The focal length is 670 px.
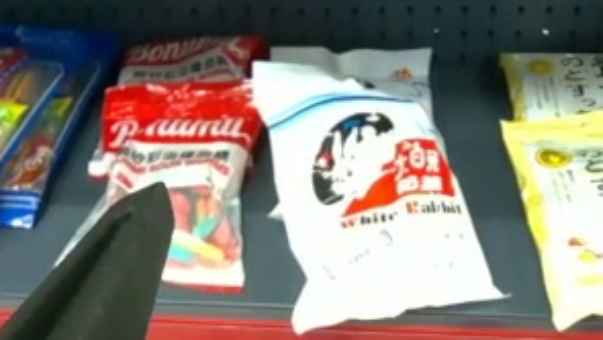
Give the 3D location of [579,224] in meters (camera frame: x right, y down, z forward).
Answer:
(0.188, 0.036, 0.435)

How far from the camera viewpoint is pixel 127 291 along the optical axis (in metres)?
0.109

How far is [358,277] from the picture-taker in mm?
405

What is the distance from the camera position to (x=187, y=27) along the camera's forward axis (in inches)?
24.84

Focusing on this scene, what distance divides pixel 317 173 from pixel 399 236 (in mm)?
77

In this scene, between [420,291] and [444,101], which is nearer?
[420,291]

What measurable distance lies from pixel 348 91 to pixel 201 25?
206 millimetres

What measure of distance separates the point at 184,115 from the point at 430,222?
21.7cm

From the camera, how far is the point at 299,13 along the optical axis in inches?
23.80

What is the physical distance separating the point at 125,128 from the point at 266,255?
0.516 feet

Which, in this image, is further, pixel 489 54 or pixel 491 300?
pixel 489 54

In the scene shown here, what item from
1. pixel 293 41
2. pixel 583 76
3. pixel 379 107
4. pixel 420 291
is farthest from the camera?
pixel 293 41

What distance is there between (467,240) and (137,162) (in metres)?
0.242

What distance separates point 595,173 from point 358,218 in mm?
178

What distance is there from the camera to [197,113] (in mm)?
534

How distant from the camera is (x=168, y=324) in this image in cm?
43.5

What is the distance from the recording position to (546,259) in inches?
16.70

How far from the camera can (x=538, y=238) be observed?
0.439m

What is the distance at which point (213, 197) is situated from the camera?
484 mm

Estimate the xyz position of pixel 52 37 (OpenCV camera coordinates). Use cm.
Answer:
(-21.2, -11.1, 62.4)

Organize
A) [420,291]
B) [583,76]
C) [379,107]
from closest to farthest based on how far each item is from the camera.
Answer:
[420,291] → [379,107] → [583,76]

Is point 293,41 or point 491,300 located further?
point 293,41

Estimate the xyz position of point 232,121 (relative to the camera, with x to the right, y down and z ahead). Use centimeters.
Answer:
(-5.1, -3.5, 52.3)
